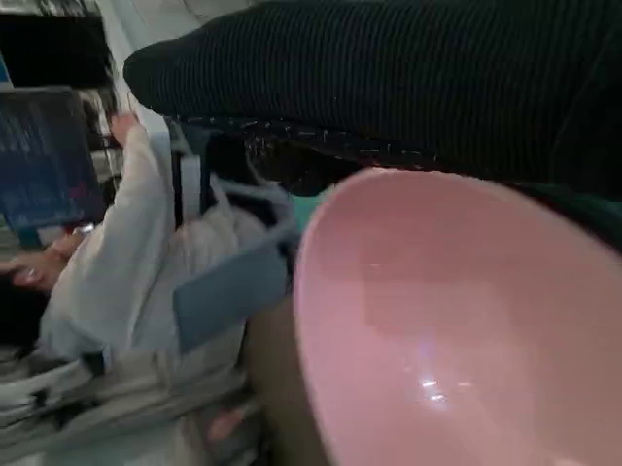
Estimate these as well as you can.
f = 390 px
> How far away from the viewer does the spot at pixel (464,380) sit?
Approx. 197 mm
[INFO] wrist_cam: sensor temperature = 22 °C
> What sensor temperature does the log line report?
22 °C
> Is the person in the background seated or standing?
The person in the background appears to be seated on a chair.
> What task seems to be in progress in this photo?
The task appears to involve handling a pink bowl, although the exact action is not clear.
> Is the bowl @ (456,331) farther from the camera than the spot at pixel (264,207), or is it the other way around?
The spot at pixel (264,207)
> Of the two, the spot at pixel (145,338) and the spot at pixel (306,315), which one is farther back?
The spot at pixel (145,338)
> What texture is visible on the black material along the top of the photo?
The black material has a ribbed texture of fine parallel ridges.
